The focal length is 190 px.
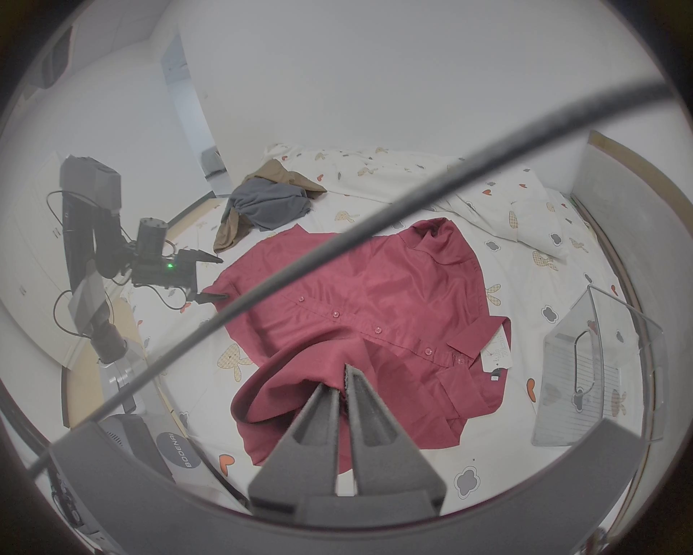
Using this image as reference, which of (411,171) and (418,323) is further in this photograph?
(411,171)

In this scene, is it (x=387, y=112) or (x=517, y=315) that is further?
(x=387, y=112)

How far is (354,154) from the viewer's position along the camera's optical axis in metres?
0.880

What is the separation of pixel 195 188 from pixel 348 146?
9.142 ft

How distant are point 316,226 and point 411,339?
46.3 centimetres

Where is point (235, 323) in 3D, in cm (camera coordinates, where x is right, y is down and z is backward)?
(-23.0, 9.6, -35.1)

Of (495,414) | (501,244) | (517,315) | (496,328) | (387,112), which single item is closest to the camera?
(495,414)

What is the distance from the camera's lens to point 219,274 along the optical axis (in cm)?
50.2

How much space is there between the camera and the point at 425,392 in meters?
0.235

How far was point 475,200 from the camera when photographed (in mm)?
479

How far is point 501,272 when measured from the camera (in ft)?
1.202

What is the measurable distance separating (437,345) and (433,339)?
0.013 m

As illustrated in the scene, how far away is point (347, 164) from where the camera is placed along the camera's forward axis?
0.809 m

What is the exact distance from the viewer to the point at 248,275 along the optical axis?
47.2cm

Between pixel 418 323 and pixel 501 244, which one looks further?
pixel 501 244

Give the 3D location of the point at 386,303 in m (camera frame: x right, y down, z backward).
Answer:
(0.076, 0.049, -0.344)

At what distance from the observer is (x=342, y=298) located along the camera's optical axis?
37.3 centimetres

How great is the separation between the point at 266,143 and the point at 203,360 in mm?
1662

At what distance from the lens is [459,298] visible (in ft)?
1.090

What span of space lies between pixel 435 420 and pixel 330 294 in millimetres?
290

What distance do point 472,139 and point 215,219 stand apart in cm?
139.1

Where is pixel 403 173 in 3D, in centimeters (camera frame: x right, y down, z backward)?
(20.8, -37.1, -60.5)

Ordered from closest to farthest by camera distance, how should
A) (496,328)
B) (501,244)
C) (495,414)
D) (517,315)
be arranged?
(495,414) → (496,328) → (517,315) → (501,244)
